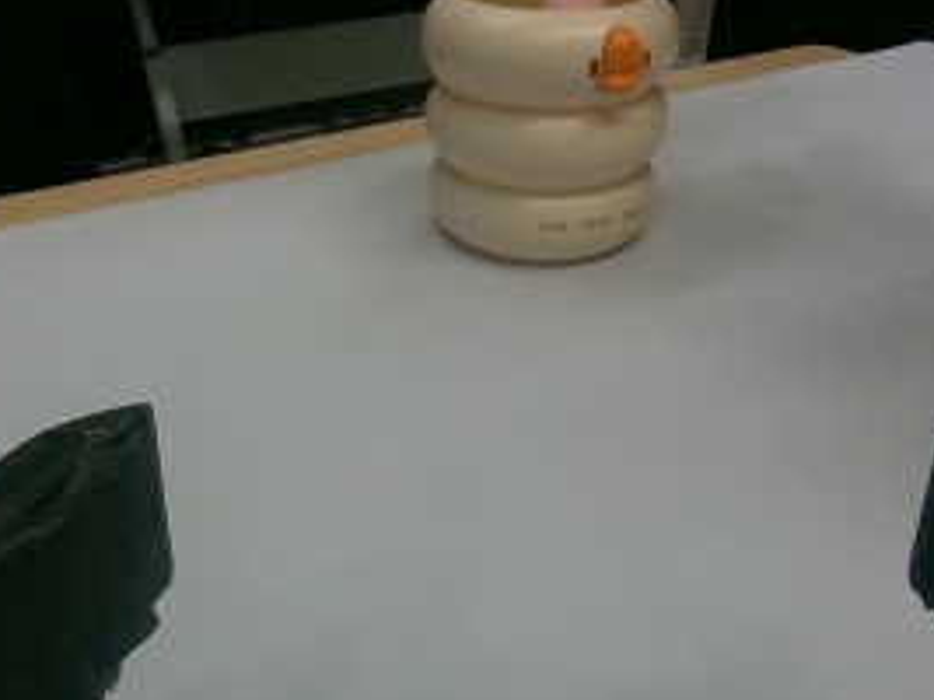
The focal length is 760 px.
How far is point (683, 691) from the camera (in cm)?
17.3
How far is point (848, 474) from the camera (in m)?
0.228
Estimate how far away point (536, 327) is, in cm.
29.1
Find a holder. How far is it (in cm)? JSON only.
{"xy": [550, 138], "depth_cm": 28.8}
